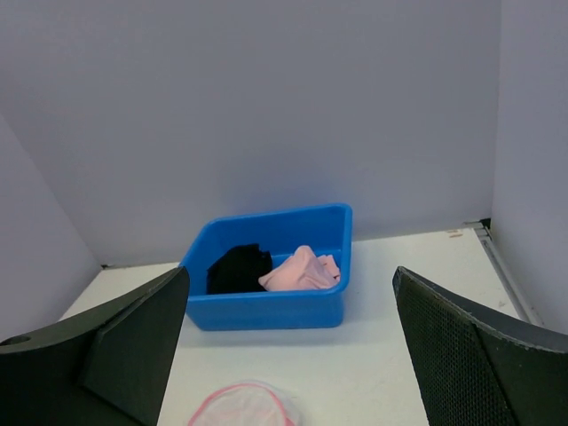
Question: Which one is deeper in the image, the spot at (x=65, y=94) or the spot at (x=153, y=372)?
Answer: the spot at (x=65, y=94)

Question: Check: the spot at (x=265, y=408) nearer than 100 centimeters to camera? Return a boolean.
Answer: true

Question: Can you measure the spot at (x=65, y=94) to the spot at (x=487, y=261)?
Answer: 105.0 centimeters

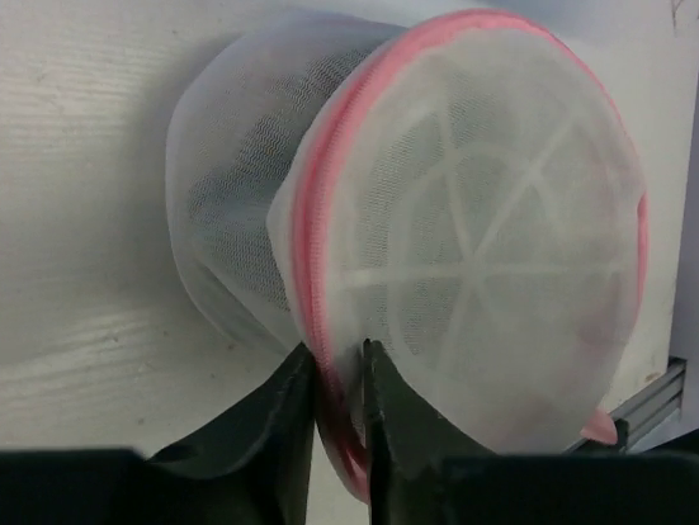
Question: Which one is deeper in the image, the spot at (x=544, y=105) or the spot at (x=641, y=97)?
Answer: the spot at (x=641, y=97)

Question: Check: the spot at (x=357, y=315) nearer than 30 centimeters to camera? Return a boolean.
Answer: true

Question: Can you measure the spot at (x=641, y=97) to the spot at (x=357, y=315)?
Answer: 47.5 centimeters

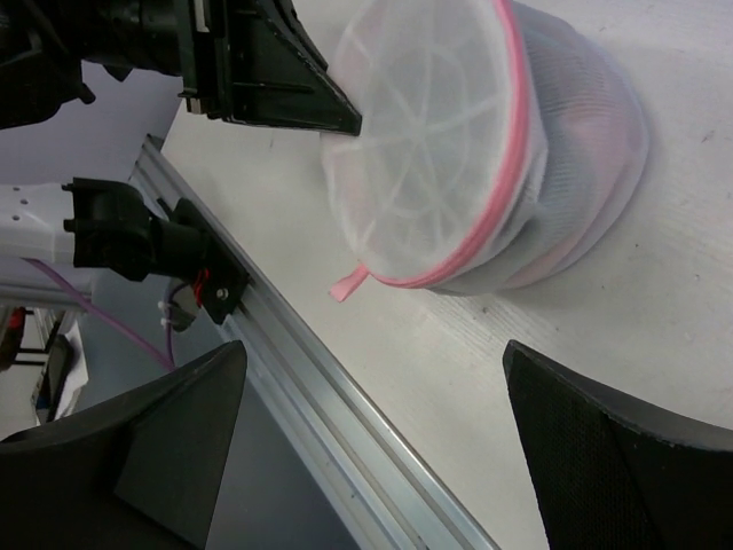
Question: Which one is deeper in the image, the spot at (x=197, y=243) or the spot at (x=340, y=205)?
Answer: the spot at (x=197, y=243)

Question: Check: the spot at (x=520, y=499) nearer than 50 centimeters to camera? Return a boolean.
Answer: true

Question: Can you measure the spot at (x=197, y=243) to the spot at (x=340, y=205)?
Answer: 29.2 centimeters

